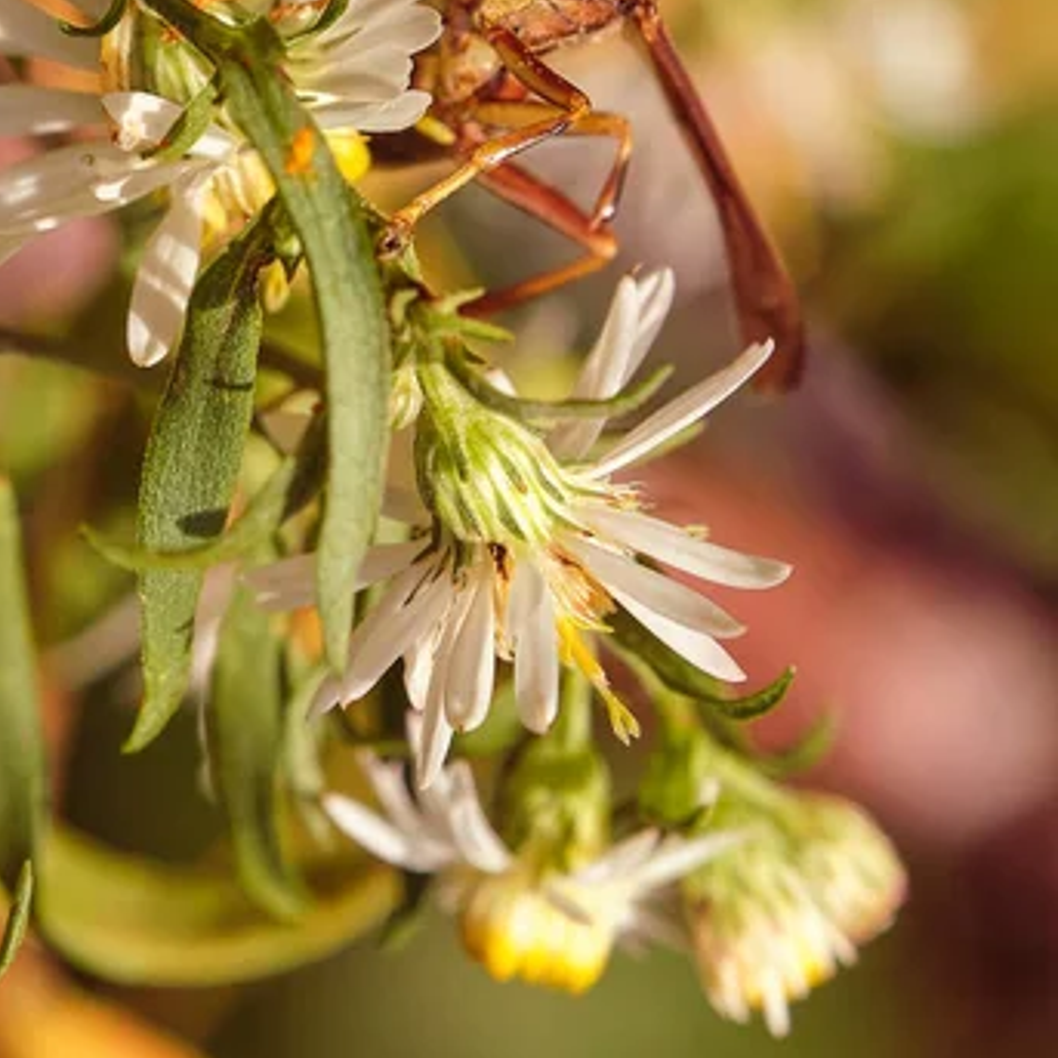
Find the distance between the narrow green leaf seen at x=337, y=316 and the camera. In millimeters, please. ~67 millimeters
